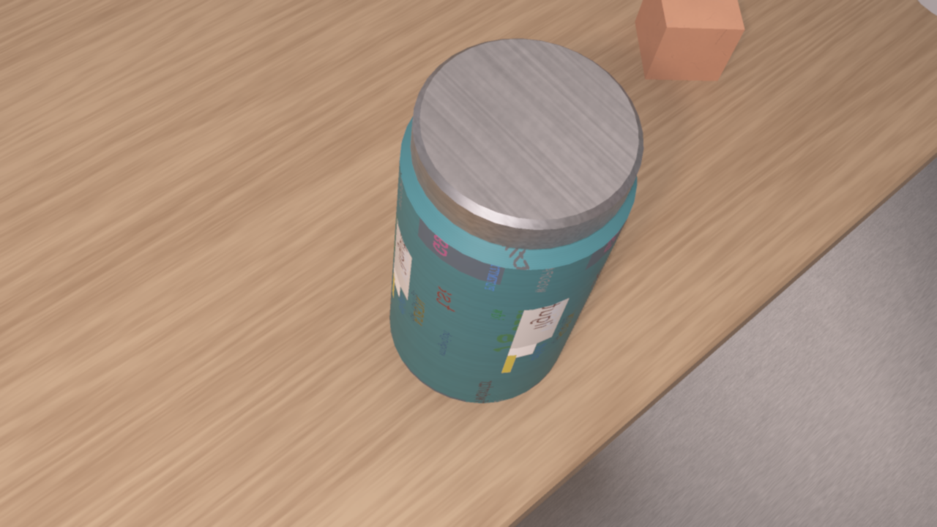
Prompt: For this image, determine the depth of the jar located at x=506, y=213. Round it.
Response: 0.25 m

Prompt: Tell me the distance from the viewpoint to the cube located at x=687, y=37. Round it.
Response: 0.43 m

Prompt: Is the distance from the camera to the spot at pixel x=590, y=237 smaller than the distance from the camera to the spot at pixel x=911, y=300? True or false?
Response: true

Prompt: Please tell me the depth of the spot at pixel x=572, y=334 as seen from the camera. Round it.
Response: 0.39 m

Prompt: Straight-line distance, the jar located at x=506, y=213 to the cube located at x=687, y=37? Round it.
Response: 0.23 m

Prompt: Can you tell how far the spot at pixel x=481, y=246 is from the camera? Round it.
Response: 0.26 m

Prompt: What's the depth to the spot at pixel x=762, y=339? Round it.
Response: 1.28 m

Prompt: How far into the scene is the spot at pixel x=455, y=192, counting from the camera? Round it.
Response: 0.25 m

